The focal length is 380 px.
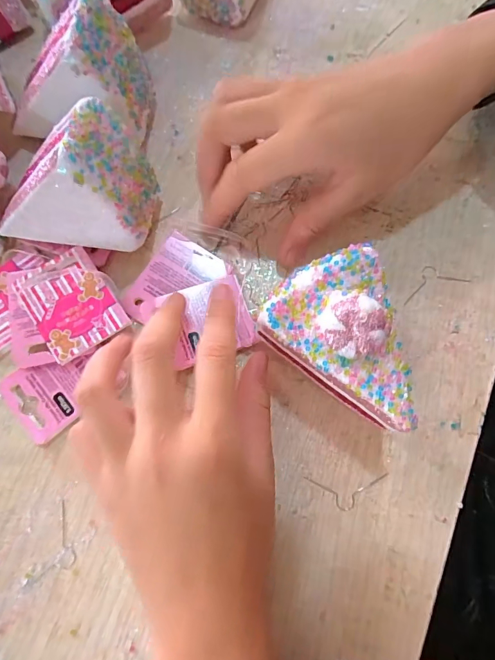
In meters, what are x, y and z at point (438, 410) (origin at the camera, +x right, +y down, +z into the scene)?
(0.108, 0.046, 0.213)

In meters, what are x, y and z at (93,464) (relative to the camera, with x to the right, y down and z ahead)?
(-0.068, 0.060, 0.164)

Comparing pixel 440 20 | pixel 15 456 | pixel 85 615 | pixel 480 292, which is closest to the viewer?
pixel 85 615

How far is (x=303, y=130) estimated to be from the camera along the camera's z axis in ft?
0.616

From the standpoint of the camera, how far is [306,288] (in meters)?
0.177

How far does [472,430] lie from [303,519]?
106 mm

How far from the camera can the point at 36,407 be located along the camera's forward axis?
20.8 centimetres

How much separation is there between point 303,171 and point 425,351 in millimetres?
123

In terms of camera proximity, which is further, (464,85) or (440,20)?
(440,20)

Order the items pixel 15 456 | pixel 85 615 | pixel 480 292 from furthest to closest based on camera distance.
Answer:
pixel 480 292 > pixel 15 456 > pixel 85 615

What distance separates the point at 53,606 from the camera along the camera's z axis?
0.602ft

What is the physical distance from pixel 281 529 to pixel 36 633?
13.2 cm

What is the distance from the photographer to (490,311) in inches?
9.10

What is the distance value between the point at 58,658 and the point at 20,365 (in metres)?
0.149

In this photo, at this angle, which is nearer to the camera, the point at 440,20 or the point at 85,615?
the point at 85,615

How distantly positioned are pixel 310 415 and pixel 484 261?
147 mm

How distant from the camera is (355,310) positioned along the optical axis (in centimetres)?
16.0

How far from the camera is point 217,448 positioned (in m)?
0.148

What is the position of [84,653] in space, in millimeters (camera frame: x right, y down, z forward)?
(-80, 159, 177)

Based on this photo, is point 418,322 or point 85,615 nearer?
point 85,615

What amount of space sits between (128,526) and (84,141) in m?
0.175

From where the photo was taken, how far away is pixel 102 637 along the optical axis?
0.179 m

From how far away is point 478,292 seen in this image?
0.235 metres
